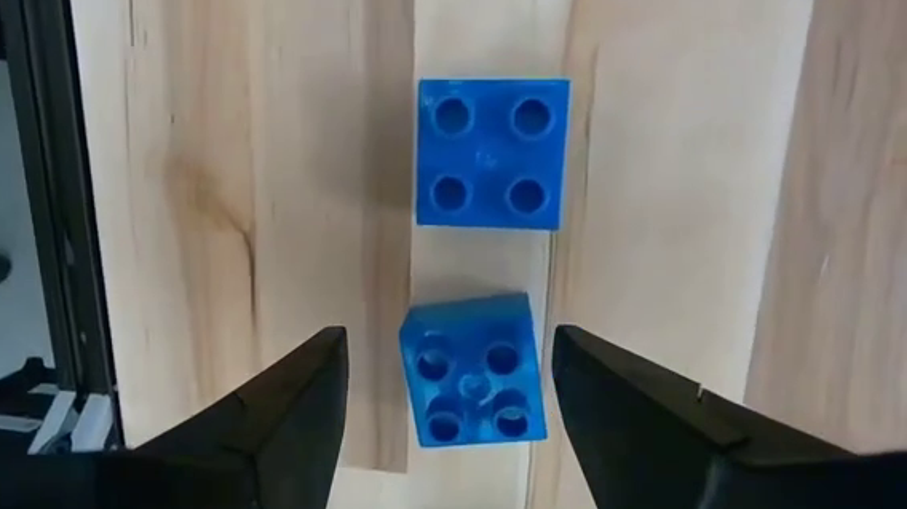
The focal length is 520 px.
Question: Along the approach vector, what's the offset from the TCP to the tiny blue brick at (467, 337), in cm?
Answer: 0.9 centimeters

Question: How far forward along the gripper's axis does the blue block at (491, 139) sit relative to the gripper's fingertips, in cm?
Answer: 1.4 centimeters

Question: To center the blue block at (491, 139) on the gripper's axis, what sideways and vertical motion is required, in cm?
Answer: 0.6 centimeters right, 4.1 centimeters up

